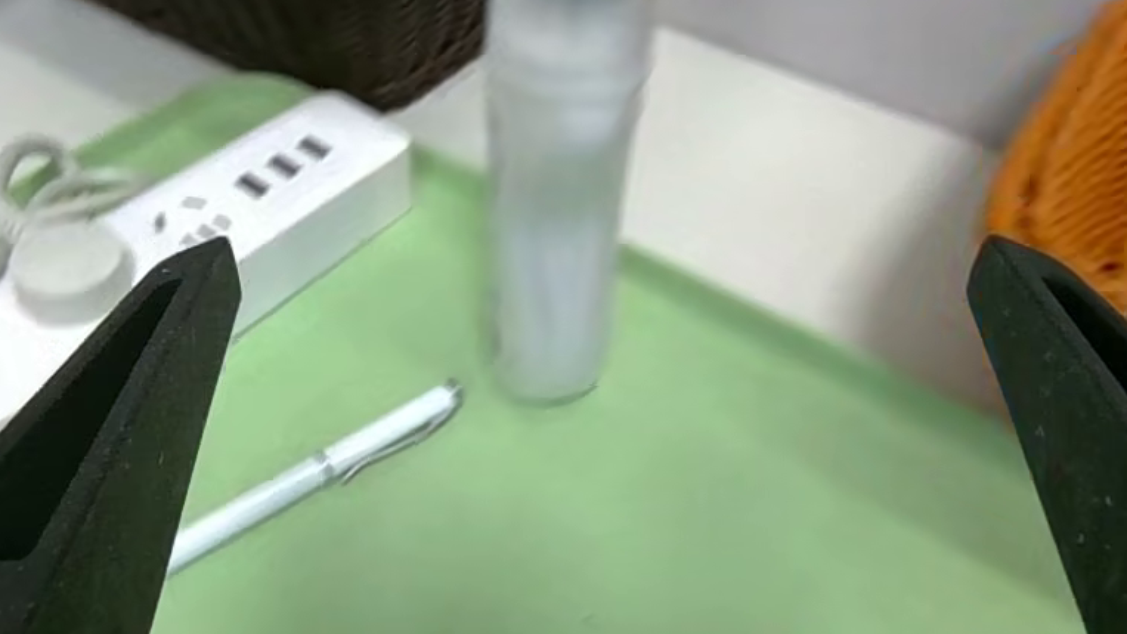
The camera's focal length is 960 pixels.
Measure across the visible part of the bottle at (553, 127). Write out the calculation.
True size ≈ 3.5 cm
Edges: (488, 125), (632, 131)
Apparent size = √((632 - 488)² + (131 - 125)²) = 144 px
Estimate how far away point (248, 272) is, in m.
0.308
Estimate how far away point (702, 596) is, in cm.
25.7
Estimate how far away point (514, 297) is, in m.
0.273
